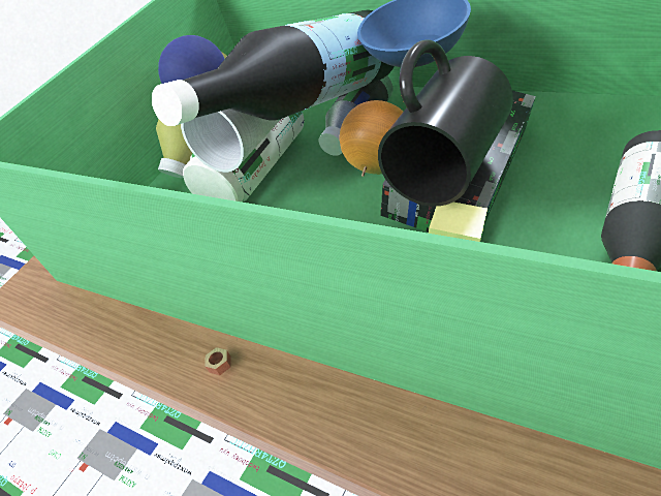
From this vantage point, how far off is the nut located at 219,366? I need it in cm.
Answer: 47.6 centimeters
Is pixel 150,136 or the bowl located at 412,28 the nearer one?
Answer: the bowl located at 412,28
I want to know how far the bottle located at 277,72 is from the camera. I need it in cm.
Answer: 46.5 centimeters
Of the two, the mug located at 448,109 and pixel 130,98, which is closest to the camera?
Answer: the mug located at 448,109
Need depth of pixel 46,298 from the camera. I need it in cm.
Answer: 61.1 centimeters
